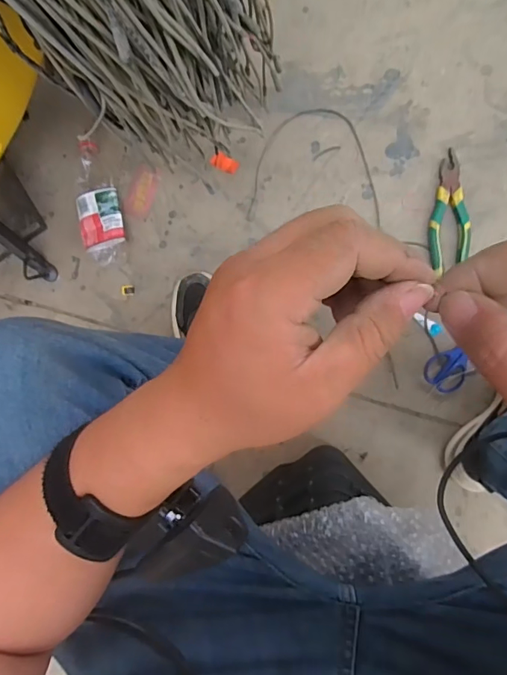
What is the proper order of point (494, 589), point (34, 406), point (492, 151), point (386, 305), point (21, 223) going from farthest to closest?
point (21, 223)
point (492, 151)
point (494, 589)
point (34, 406)
point (386, 305)

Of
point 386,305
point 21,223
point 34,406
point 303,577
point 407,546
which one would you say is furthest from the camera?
point 21,223

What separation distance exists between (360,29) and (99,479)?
802mm

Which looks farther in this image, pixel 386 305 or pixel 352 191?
pixel 352 191

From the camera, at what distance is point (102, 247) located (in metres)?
0.775

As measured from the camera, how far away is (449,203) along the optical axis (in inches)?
27.91

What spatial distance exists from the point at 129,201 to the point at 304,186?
11.93 inches

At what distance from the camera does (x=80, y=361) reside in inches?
13.17

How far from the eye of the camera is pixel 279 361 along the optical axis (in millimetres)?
170

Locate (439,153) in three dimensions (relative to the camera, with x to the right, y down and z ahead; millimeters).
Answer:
(292, -290, 722)

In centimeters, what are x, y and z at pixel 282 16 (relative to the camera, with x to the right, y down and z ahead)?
(4.8, -52.6, 75.0)

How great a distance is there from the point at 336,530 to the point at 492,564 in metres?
0.163

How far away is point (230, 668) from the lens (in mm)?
324

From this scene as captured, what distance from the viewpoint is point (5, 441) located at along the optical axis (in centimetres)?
29.2

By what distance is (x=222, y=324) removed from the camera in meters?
0.174

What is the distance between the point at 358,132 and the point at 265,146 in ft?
0.498

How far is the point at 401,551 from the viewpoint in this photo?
0.478 meters

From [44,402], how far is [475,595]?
13.26 inches

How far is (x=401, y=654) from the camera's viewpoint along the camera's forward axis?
32.7 cm

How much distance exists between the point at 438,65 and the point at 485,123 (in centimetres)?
11.9

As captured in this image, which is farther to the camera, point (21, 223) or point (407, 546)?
point (21, 223)

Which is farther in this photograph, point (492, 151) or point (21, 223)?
point (21, 223)

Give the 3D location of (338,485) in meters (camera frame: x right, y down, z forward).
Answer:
(0.112, 0.196, 0.607)
